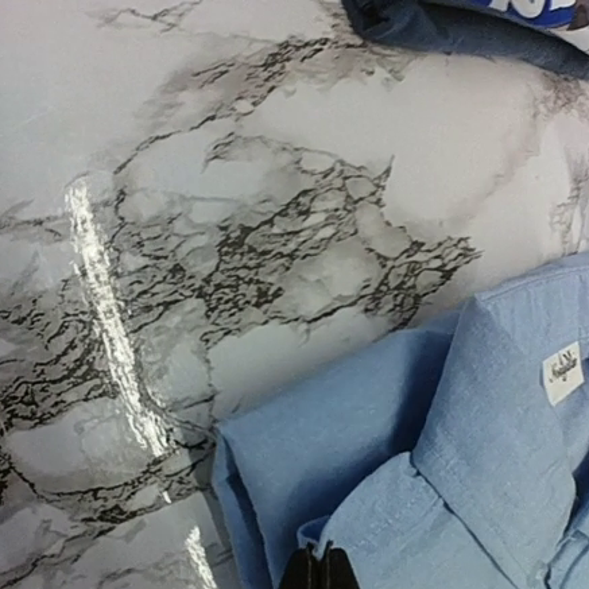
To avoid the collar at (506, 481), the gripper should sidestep left.
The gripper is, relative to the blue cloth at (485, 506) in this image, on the left.
